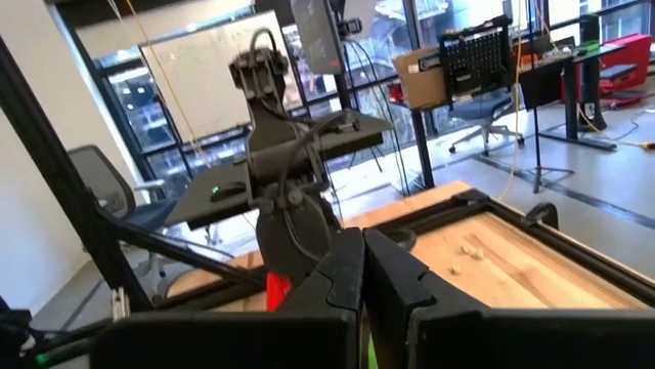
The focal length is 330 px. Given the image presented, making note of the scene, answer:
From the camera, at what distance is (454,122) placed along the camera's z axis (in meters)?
3.634

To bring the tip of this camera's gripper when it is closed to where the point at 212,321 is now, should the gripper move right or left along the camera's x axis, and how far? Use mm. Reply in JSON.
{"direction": "left", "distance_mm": 23}

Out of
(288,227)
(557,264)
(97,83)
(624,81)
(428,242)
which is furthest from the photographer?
(624,81)

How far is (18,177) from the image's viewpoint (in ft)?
8.812

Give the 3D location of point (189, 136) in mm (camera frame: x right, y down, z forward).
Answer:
(-1292, -423, 2956)

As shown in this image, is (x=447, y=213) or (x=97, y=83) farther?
(x=97, y=83)

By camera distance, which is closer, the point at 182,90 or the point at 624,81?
the point at 182,90

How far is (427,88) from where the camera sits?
2.270 meters

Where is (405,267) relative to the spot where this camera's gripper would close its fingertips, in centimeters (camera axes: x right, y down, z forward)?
(0.6, 0.0, -3.3)

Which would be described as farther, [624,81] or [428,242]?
[624,81]

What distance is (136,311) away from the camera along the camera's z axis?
1.997ft

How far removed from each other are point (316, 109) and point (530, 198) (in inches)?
84.22

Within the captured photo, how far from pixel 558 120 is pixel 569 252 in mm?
3527

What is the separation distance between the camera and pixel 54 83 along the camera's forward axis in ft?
9.275

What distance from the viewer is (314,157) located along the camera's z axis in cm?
36.0

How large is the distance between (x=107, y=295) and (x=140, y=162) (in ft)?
4.572

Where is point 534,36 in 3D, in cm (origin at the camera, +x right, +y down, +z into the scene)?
(168.3, -123.7, 274.6)

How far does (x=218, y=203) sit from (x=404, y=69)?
171.6 cm

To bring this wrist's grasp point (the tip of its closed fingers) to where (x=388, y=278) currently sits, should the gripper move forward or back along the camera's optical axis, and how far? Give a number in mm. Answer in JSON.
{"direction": "back", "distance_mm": 38}

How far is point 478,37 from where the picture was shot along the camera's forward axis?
2.132 m

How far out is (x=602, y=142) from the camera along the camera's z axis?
273.9 centimetres

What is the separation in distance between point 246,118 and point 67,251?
2036 mm

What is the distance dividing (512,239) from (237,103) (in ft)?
9.391

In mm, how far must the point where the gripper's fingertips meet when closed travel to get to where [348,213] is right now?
2712

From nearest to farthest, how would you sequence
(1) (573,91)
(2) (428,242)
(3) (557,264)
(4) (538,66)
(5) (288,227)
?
(5) (288,227) < (3) (557,264) < (2) (428,242) < (4) (538,66) < (1) (573,91)

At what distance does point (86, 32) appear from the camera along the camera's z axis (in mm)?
2961

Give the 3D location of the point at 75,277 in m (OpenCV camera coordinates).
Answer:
(-2.375, 0.854, 2.999)
